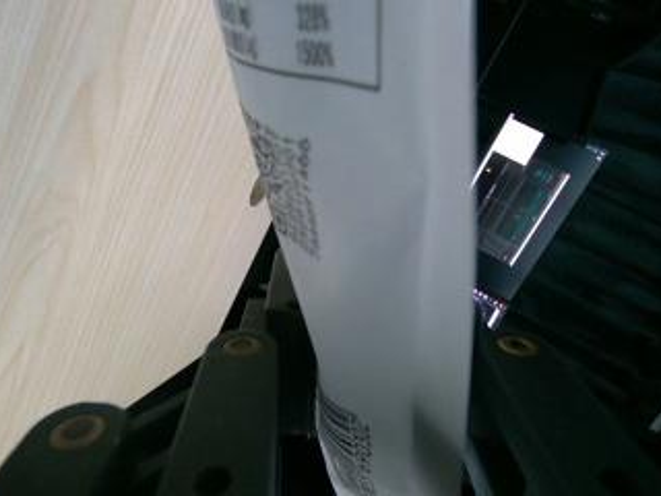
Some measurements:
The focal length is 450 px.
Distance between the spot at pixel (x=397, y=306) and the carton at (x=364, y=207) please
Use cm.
1.5 cm

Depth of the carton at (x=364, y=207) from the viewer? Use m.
0.059 m

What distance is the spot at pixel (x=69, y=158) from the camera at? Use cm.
21.4 cm

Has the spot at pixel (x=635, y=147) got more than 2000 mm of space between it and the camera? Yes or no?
No

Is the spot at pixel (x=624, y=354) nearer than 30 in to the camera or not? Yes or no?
No

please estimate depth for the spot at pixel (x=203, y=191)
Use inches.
14.2 in

